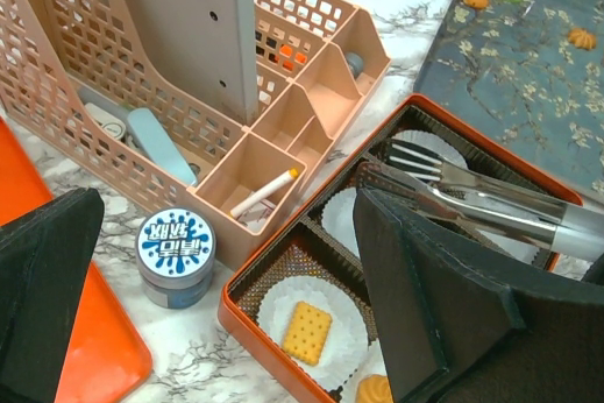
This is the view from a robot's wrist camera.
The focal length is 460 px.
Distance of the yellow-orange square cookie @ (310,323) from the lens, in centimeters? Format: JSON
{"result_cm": 39.0}
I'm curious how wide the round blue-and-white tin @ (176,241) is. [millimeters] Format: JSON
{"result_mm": 60}
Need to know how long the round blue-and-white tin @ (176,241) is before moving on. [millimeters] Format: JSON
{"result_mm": 85}
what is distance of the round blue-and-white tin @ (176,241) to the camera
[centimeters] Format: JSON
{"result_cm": 36.3}
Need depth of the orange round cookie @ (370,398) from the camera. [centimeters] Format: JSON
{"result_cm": 35.7}
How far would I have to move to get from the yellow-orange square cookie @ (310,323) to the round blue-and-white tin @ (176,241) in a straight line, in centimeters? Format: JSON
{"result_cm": 13.7}
